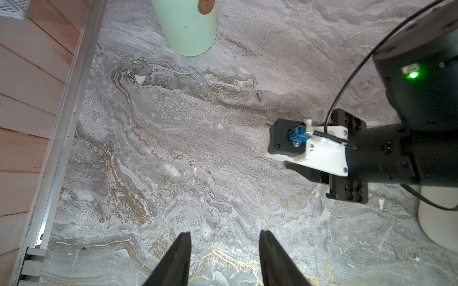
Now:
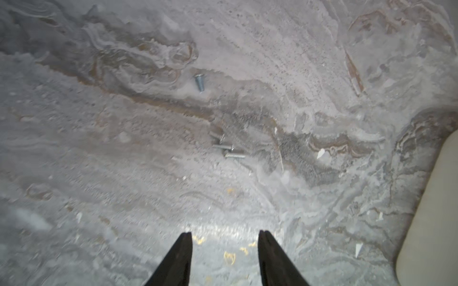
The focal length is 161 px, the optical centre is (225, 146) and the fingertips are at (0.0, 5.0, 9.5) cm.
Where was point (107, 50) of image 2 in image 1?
[213, 85]
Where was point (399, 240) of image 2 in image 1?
[416, 199]
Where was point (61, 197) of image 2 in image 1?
[187, 158]
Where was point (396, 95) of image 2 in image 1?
[383, 97]
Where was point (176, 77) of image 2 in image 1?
[246, 95]
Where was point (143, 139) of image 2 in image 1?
[230, 126]
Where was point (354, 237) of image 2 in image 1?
[376, 194]
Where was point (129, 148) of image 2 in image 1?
[223, 131]
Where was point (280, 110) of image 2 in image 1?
[306, 109]
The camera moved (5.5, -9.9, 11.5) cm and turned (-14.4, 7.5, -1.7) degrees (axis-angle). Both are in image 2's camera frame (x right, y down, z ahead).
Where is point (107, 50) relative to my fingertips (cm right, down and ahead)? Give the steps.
Same point in image 1: (213, 85)
Lens distortion: small
Corrected for the turn = (213, 85) rotated by (14.4, -7.5, 1.7) degrees = (191, 30)
Disparity in x = 191 - 107 = 84 px
Pixels from centre = 191 - 225 = -34 px
Depth = (focal length * move right - pixels from centre * move ahead) / disparity = (161 * 5.5 - (-34) * 11.5) / 84 = (885.5 - (-391)) / 84 = 1276.5 / 84 = 15.2 cm
Right of the camera: about -11.1 cm
Down from the camera: about -8.5 cm
From the fingertips = (right, down, depth) - fingertips = (-11.1, -8.5, 15.2) - (0.0, 5.0, 9.5) = (-11.1, -13.5, 5.7) cm
Between the fingers? no
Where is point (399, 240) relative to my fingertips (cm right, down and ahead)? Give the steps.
Same point in image 1: (416, 199)
Lens distortion: small
Corrected for the turn = (416, 199) rotated by (14.4, -7.5, 1.7) degrees = (364, 157)
Disparity in y = 157 - 240 = -83 px
Pixels from centre = 157 - 146 = 11 px
Depth = (focal length * move down - pixels from centre * move ahead) / disparity = (161 * (-9.9) - 11 * 11.5) / (-83) = (-1593.9 - 126.5) / (-83) = -1720.4 / (-83) = 20.7 cm
Right of the camera: about 22.6 cm
Down from the camera: about 11.4 cm
From the fingertips = (right, down, depth) - fingertips = (22.6, 11.4, 20.7) - (0.0, 5.0, 9.5) = (22.6, 6.4, 11.2) cm
Between the fingers? no
